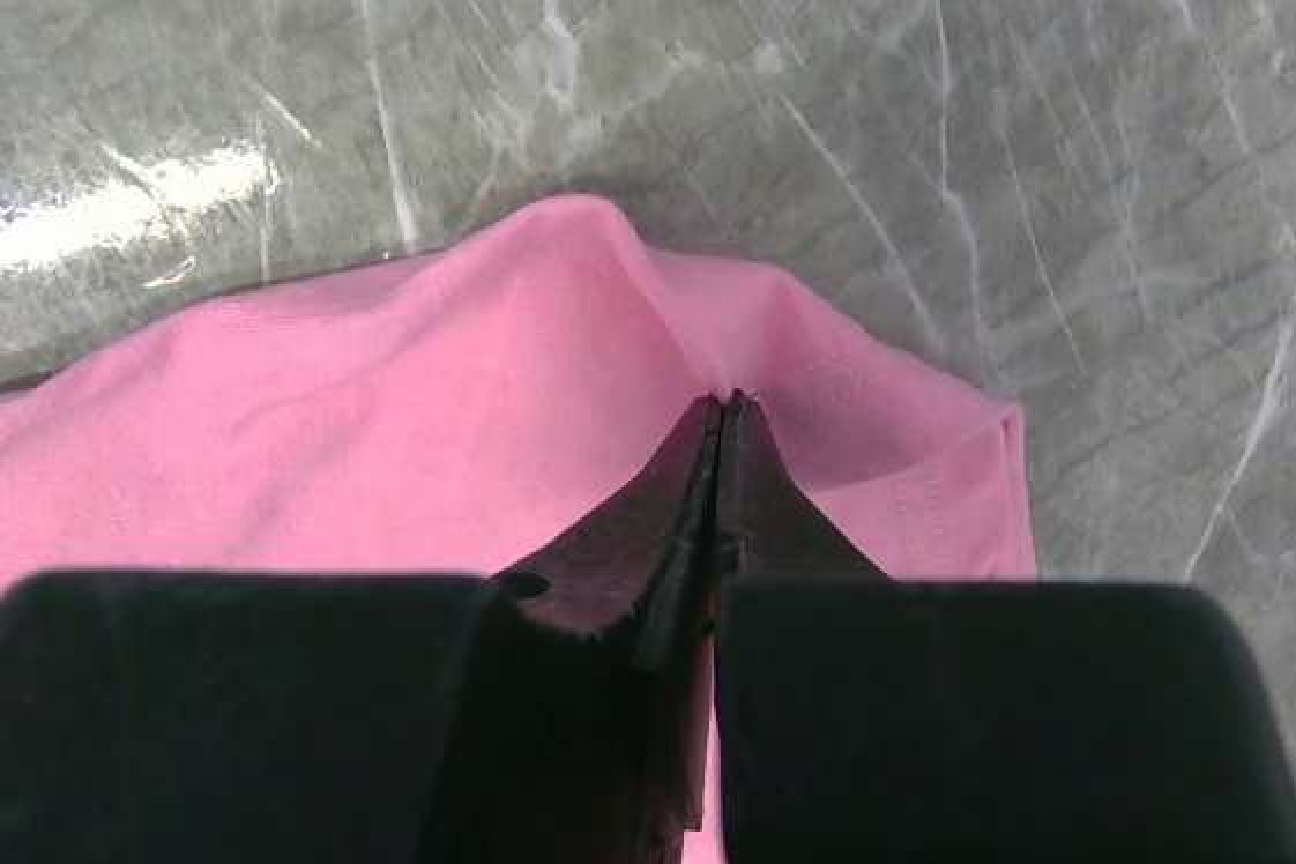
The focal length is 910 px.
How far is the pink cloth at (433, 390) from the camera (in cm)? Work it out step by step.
Physical size ≈ 15.6 cm
Edge pixels: (19, 395), (964, 384)
Size in the image = √((964 - 19)² + (395 - 384)²) = 945 px
Distance = focal length · physical size / size in the image = 910 · 15.6 / 945 = 15.0 cm
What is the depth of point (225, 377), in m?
0.14
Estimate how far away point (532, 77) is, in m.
0.14
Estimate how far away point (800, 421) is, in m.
0.17
